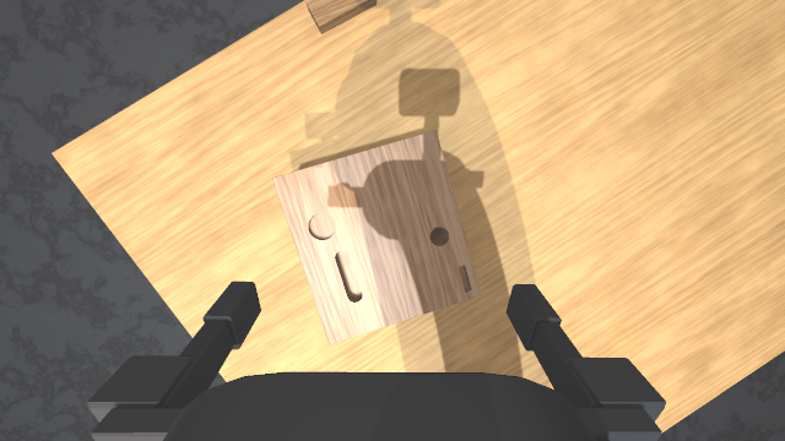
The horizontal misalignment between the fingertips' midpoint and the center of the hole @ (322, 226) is 5.3 centimetres.
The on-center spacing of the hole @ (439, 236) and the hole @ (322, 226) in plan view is 11.3 centimetres.
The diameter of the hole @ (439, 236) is 1.9 centimetres.
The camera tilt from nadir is 6°.
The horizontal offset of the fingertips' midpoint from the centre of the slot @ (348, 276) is 4.4 centimetres.
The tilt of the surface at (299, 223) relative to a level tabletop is 0°.
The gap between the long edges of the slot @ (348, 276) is 1.4 centimetres.
